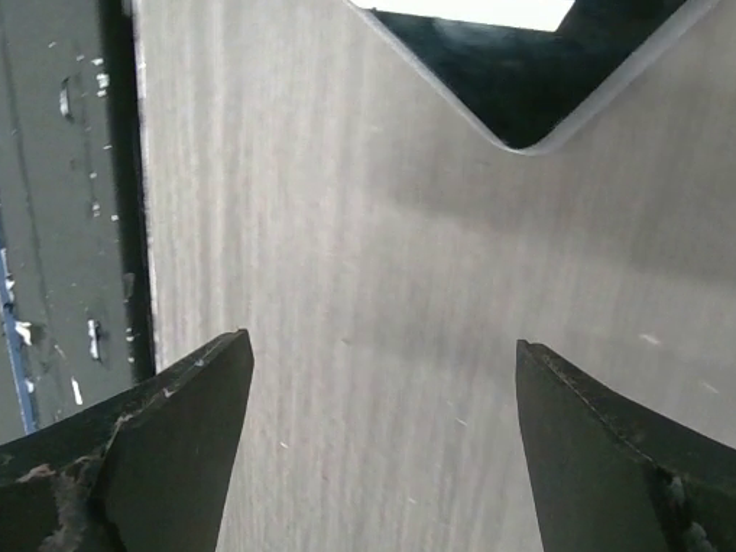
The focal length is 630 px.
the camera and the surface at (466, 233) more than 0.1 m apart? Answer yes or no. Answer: yes
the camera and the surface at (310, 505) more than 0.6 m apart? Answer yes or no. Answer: no
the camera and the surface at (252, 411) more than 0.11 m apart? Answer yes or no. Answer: yes
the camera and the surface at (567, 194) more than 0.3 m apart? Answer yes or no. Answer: no
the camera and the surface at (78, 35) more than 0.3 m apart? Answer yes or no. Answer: no
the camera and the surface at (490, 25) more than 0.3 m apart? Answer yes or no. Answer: no
